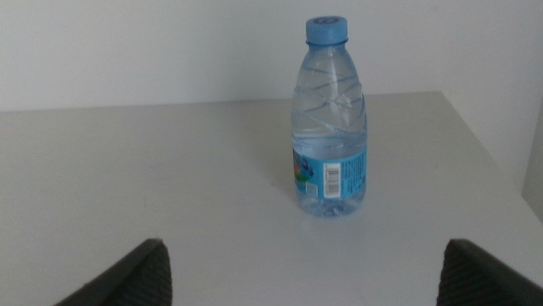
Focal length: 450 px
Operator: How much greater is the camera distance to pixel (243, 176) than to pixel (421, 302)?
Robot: 16.7cm
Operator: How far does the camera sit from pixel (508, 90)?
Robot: 61.9cm
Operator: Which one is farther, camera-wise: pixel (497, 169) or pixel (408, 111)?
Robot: pixel (408, 111)
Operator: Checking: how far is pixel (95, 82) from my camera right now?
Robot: 64.6cm
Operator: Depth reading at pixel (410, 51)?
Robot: 59.9cm
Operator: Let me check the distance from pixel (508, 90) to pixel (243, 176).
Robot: 40.2cm
